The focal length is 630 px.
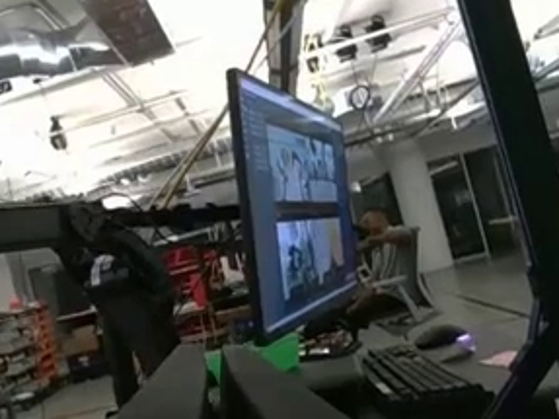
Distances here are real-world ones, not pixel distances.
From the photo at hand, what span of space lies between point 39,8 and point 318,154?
272.0cm

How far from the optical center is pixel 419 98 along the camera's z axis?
5.302 metres

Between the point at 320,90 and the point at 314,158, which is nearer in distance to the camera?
the point at 314,158

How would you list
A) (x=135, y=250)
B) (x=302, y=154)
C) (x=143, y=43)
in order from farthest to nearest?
(x=143, y=43)
(x=302, y=154)
(x=135, y=250)

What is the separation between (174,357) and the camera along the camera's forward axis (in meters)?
0.094

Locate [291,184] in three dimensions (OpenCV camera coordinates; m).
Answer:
(0.014, -0.042, 1.122)

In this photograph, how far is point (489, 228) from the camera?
521.2cm

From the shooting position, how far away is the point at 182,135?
5190mm

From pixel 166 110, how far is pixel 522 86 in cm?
469.8

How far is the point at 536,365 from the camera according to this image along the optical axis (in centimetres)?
64.6

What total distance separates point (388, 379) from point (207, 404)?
106.1 cm

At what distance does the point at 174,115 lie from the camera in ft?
16.949

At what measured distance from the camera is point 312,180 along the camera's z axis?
1.247 m

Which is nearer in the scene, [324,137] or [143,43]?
[324,137]

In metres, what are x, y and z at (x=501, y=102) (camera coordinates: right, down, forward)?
(0.199, -0.097, 0.640)

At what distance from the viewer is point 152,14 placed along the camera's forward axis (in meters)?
3.260

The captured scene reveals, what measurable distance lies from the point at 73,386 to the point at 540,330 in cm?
502.0

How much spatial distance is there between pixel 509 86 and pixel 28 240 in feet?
1.512

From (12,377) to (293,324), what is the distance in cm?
426.2

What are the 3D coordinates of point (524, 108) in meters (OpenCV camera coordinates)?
(0.218, -0.091, 0.638)

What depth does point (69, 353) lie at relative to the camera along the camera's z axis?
496.7 cm

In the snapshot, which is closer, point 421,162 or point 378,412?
point 378,412

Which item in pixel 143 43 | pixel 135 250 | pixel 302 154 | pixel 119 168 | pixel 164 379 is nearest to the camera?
pixel 164 379
